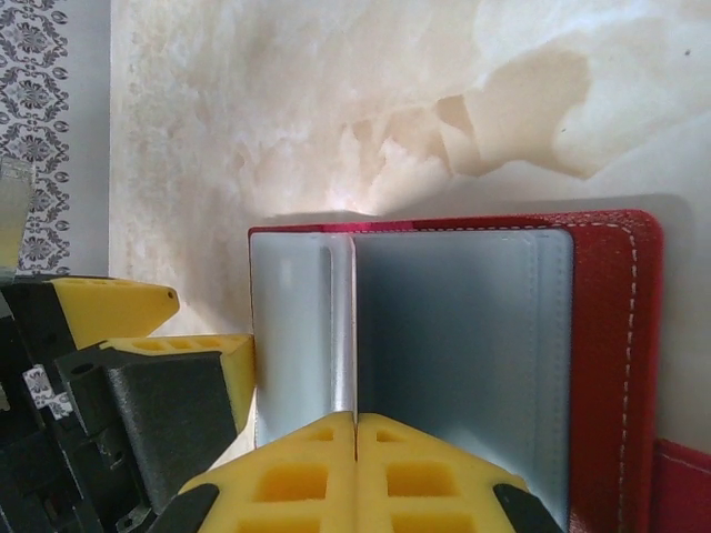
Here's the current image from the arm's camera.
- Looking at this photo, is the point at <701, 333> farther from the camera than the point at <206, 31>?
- nope
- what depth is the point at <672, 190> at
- 3.0 in
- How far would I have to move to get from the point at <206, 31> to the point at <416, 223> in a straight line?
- 8.0 in
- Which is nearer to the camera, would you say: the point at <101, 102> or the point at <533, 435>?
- the point at <533, 435>
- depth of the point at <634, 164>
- 3.2 in
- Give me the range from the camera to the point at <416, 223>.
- 4.8 in
